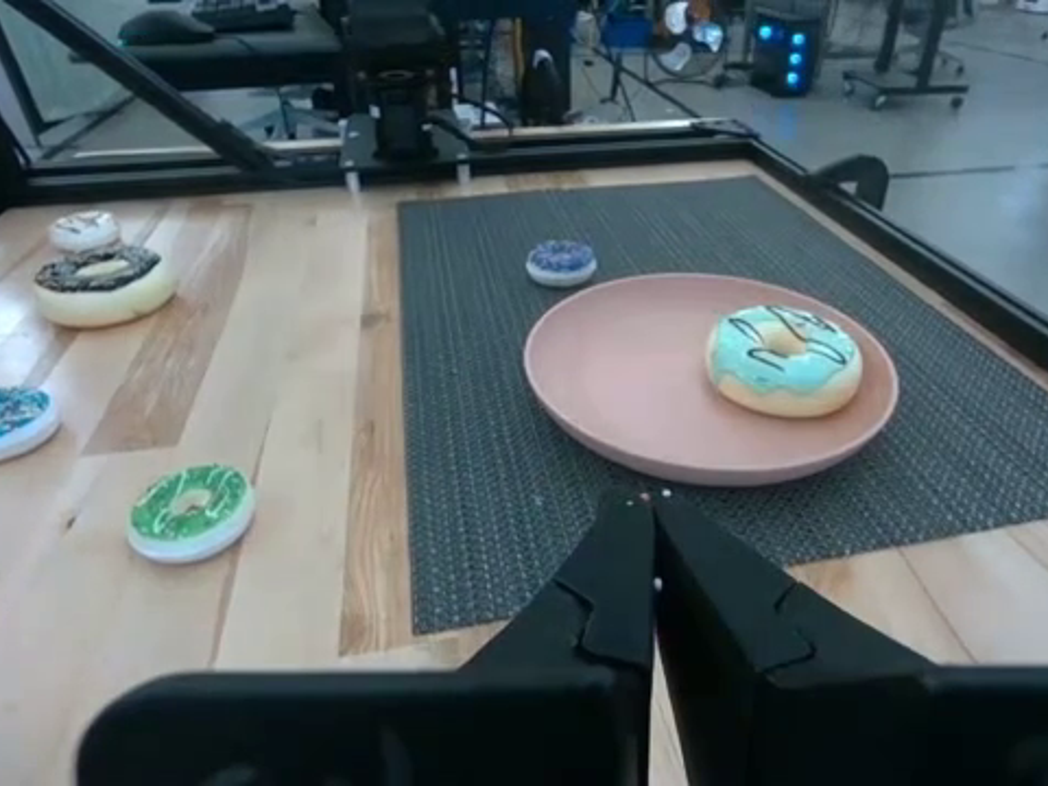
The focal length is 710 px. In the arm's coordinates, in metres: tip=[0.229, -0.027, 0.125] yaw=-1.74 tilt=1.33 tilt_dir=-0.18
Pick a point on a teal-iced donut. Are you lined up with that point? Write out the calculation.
Teal-iced donut: pixel (784, 359)
Spot straight below the gripper: below the image
Offset right in the image ≈ 0.099 m
Offset up in the image ≈ 0.230 m
Image right, in the arm's axes = (cos(yaw), sin(yaw)) = (cos(-1.74), sin(-1.74)) = (-0.168, -0.986)
Image up, in the arm's axes = (-sin(yaw), cos(yaw)) = (0.986, -0.168)
Move = offset right · image right + offset up · image up = 0.099 · (-0.168, -0.986) + 0.230 · (0.986, -0.168) = (0.210, -0.136) m
Goal = tip + move = (0.229, -0.027) + (0.210, -0.136) = (0.439, -0.163) m
Length of the move = √(0.210² + (-0.136)²) = 0.250 m
Lined up (within 0.02 m)? 0.250 ≥ 0.02, so no
